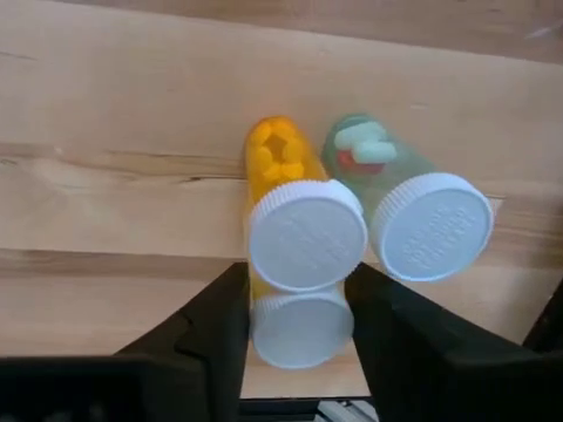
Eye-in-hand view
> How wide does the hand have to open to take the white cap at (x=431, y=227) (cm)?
2.7 cm.
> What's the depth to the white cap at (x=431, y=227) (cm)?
8.6 cm.
